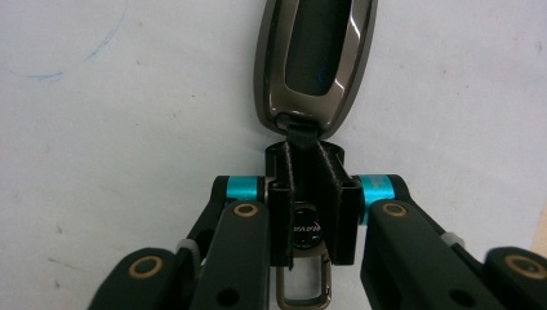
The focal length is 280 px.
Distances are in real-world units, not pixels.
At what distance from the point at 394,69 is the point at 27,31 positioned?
5.80 inches

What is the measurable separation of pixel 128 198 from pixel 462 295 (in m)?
0.109

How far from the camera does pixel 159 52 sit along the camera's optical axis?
11.2 cm

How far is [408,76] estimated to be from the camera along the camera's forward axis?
117mm

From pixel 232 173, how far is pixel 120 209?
4.6 cm

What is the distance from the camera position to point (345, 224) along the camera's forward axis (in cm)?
7.2

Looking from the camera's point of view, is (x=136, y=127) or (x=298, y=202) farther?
(x=136, y=127)

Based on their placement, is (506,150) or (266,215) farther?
(506,150)

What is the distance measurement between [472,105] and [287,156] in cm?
9.0

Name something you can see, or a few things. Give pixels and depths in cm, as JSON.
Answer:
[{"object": "metal clasp", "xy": [303, 291], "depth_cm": 11.0}, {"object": "key fob", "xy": [315, 61], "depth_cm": 9.9}]

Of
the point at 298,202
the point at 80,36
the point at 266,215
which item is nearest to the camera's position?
the point at 266,215

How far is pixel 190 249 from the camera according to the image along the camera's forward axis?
0.063 m

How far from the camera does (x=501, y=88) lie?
11.9cm

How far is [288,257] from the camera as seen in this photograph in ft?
0.253

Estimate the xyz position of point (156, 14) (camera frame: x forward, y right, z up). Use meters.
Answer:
(0.112, -0.047, 0.056)

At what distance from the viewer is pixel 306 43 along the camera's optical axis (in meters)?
0.098

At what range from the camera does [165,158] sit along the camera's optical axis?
0.364ft

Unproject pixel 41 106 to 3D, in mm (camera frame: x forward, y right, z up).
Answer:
(109, -90, 19)
